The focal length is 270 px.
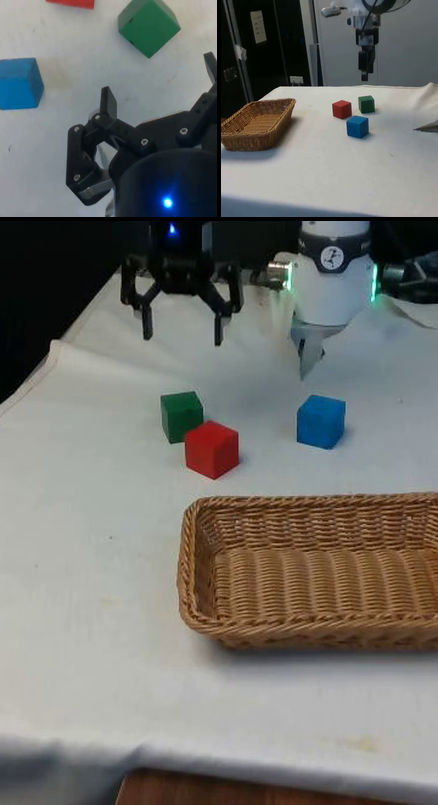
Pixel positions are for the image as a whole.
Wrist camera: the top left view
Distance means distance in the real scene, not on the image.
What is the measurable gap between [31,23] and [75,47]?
0.202ft

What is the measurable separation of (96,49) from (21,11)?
0.332 ft

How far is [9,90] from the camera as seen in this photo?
0.35m

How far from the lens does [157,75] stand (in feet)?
1.30

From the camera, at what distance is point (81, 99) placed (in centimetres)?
42.4

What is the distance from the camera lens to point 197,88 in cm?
40.9

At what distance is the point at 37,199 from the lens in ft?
1.90

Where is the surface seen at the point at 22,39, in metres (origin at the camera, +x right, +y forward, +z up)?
(-0.111, 0.365, 0.090)

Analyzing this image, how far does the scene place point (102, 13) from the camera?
1.129ft

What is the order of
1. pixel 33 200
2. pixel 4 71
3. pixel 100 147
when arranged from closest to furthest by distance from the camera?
pixel 4 71
pixel 100 147
pixel 33 200

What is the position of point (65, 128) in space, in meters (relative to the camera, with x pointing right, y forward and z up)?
(-0.071, 0.460, -0.034)

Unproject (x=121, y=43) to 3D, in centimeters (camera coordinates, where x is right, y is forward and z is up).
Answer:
(1.7, 36.7, 8.6)

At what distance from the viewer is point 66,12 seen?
13.52 inches

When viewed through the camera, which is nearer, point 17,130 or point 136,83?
point 136,83

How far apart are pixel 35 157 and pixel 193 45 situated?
0.33 m

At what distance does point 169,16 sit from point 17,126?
296 millimetres

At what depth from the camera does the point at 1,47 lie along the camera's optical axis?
1.225ft

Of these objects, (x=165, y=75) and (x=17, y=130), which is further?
(x=17, y=130)

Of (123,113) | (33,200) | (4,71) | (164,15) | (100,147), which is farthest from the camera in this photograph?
(33,200)

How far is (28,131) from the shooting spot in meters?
0.47

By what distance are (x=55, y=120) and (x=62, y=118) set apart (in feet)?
0.04

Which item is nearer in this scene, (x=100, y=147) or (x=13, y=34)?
(x=13, y=34)
